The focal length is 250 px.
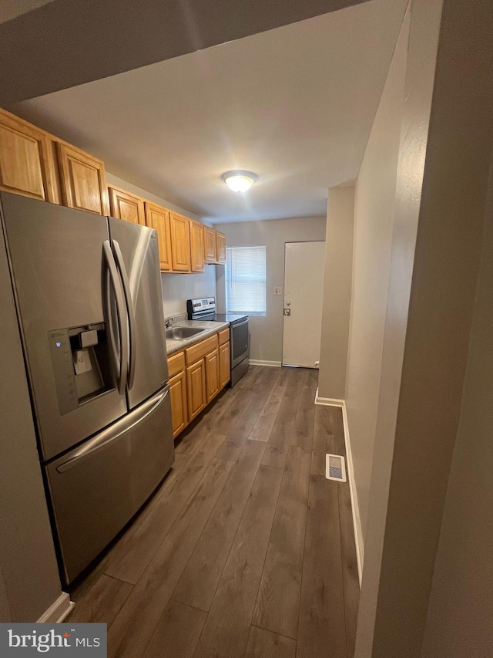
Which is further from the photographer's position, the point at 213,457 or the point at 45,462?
the point at 213,457

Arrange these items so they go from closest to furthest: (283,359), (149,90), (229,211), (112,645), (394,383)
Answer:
(394,383)
(112,645)
(149,90)
(229,211)
(283,359)

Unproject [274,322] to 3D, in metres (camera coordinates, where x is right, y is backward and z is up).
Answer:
(0.49, -4.38, 0.12)

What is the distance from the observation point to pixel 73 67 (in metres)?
0.81

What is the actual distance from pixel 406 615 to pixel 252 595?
851mm

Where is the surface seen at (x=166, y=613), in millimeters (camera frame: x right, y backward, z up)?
(-363, -1134, -1281)

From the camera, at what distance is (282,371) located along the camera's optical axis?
4.25 meters

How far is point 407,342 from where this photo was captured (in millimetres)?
535

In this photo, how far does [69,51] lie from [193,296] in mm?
3146

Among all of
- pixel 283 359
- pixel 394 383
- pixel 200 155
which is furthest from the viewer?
pixel 283 359

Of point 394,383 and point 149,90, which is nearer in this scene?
point 394,383

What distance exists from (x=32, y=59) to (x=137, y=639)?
2146 mm

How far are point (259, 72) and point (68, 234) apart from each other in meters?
1.14

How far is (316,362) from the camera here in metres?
4.30

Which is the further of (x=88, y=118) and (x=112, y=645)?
(x=88, y=118)

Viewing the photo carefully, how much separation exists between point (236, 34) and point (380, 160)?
3.14ft

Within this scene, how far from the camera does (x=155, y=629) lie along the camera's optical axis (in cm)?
108

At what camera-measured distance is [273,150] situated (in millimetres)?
1853

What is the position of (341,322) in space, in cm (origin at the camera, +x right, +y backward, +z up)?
(110, -290, 7)

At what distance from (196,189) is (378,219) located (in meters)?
2.02

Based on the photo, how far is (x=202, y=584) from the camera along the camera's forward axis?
1244 mm

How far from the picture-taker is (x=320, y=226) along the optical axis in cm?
393

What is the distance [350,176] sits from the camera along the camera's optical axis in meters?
2.38
